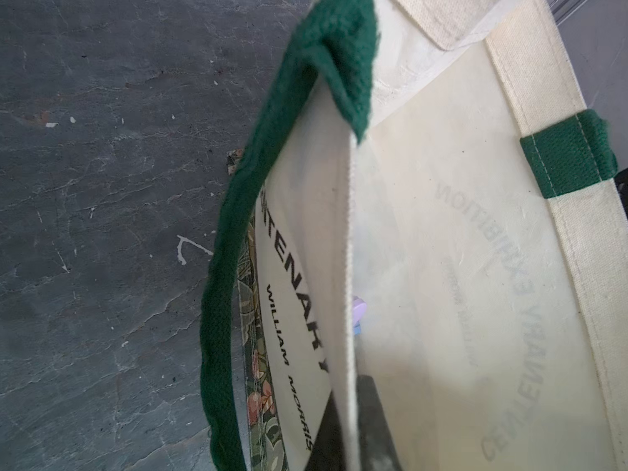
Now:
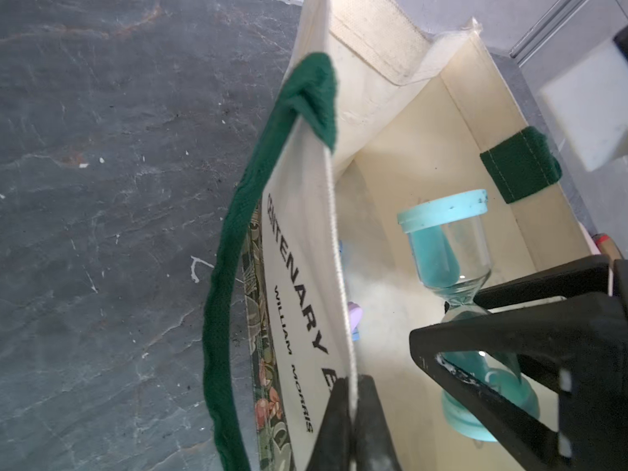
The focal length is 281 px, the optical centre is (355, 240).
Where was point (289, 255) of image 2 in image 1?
[288, 256]
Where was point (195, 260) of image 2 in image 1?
[182, 240]
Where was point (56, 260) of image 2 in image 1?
[19, 234]
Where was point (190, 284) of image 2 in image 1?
[177, 267]
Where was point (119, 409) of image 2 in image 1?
[96, 403]
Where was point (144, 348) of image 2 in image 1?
[124, 336]
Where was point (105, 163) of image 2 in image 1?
[77, 124]
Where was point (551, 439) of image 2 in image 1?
moved
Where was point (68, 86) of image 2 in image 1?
[31, 28]
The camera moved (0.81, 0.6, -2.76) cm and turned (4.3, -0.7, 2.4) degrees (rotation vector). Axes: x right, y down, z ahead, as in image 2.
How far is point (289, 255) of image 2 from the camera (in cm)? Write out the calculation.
Match in image 1: (288, 256)
Lens distortion: small
Corrected for the turn = (288, 256) rotated by (-4.3, 0.7, -2.4) degrees = (292, 280)
Shift in y = 280 − 255 = 25 px
Pixels from centre = 280 − 240 = 40 px
Depth = (focal length × move down − pixels from centre × move ahead) / shift = (281 × 0.6 − 40 × (-2.76)) / 25 = (168.6 − (-110.4)) / 25 = 279 / 25 = 11.2 cm
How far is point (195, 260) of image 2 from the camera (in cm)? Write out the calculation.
Match in image 1: (182, 240)
Lens distortion: small
Corrected for the turn = (182, 240) rotated by (-4.3, 0.7, -2.4) degrees = (187, 268)
Shift in x = 187 − 195 = -8 px, too small to triangulate
Depth by eye ≈ 27.3 cm
